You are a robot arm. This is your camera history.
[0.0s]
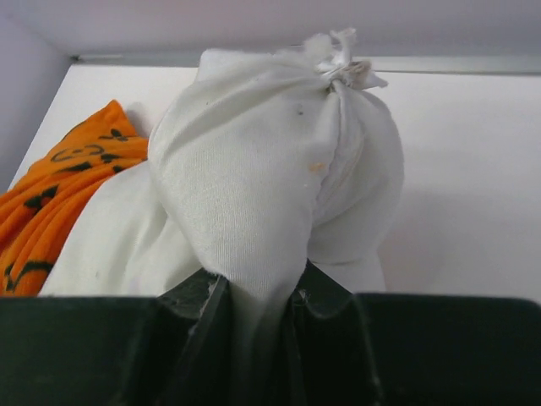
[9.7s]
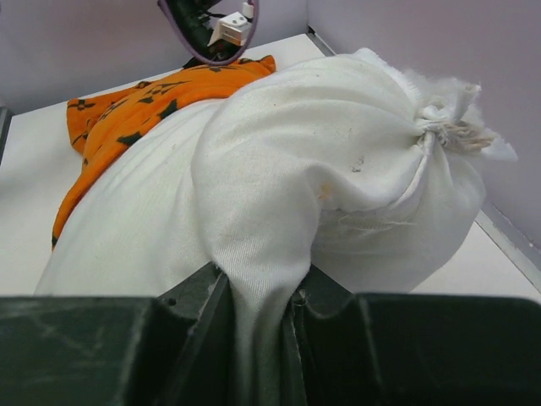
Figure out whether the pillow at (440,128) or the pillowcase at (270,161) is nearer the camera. pillowcase
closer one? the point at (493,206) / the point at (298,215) point at (298,215)
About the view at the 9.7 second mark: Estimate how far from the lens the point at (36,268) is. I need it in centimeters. 47.6
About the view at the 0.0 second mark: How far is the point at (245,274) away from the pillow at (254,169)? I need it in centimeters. 3.3
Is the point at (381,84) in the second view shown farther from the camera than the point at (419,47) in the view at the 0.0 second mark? No
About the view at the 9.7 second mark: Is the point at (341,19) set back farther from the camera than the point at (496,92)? Yes
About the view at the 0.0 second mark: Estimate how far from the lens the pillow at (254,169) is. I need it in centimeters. 10.5
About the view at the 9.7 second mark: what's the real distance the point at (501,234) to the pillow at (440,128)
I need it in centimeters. 39.8
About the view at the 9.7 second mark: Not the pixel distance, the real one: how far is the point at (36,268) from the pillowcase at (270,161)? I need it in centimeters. 51.8
